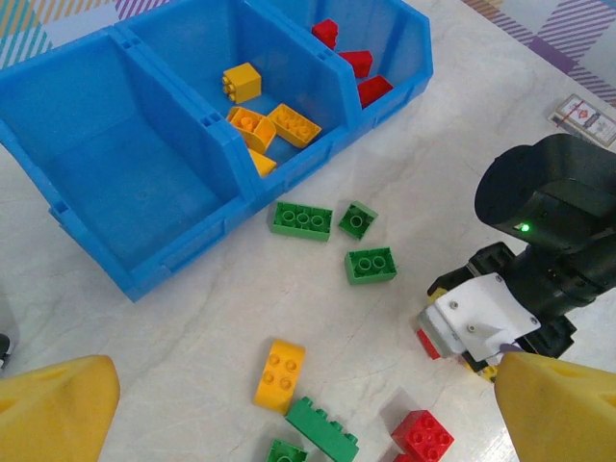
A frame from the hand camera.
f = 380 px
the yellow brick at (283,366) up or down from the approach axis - Down.
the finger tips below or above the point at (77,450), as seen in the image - Above.
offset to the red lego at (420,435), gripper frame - Right 9.7 centimetres, then down 21.7 centimetres, then forward 13.8 centimetres.
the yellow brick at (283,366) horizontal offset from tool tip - Left 1.8 centimetres.
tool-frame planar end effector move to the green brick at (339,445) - Right 3.0 centimetres, then down 22.1 centimetres.
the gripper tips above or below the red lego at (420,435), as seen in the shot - Above.
